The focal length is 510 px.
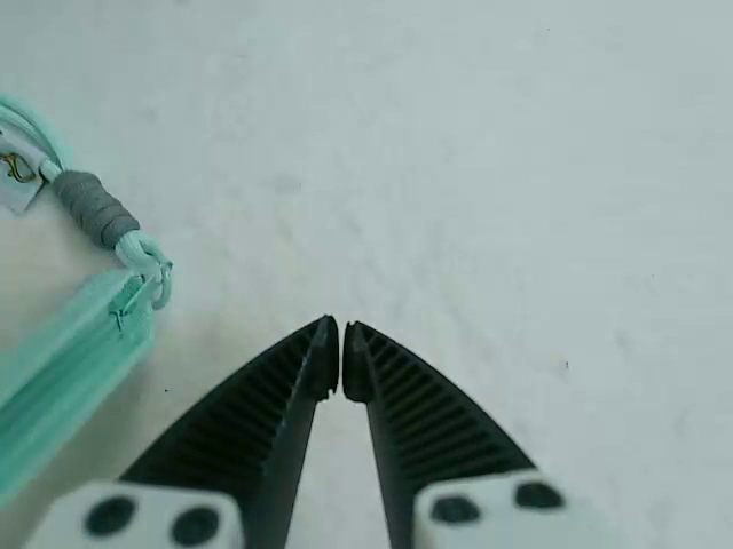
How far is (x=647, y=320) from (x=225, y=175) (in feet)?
0.655

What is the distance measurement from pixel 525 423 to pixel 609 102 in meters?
0.172

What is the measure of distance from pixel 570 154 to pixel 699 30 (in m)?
0.121

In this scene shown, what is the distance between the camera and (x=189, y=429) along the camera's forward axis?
95mm

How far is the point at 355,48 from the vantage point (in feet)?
0.933

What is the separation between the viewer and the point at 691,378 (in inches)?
7.99

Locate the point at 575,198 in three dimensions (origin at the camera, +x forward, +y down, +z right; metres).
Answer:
(0.240, -0.035, 0.091)

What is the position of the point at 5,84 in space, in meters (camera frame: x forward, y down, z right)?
(0.276, -0.103, -0.201)

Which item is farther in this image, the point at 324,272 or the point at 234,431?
the point at 324,272

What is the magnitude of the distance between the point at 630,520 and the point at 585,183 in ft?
0.471

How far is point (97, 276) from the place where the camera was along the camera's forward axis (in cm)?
22.3

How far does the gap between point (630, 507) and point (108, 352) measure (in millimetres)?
194

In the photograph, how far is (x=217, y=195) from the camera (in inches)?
9.63

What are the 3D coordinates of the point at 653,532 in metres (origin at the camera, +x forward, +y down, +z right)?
(0.181, 0.090, 0.096)

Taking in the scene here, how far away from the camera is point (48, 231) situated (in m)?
0.236

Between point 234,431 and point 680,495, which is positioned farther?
point 680,495

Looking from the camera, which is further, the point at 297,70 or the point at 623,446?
the point at 297,70

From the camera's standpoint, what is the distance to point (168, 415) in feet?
0.654

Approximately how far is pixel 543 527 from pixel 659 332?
166 mm

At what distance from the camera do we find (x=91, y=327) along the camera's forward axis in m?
0.177

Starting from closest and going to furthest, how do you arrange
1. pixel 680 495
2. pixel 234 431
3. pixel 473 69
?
pixel 234 431 → pixel 680 495 → pixel 473 69

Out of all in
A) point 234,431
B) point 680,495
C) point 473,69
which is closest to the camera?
point 234,431

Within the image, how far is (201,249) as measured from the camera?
232mm
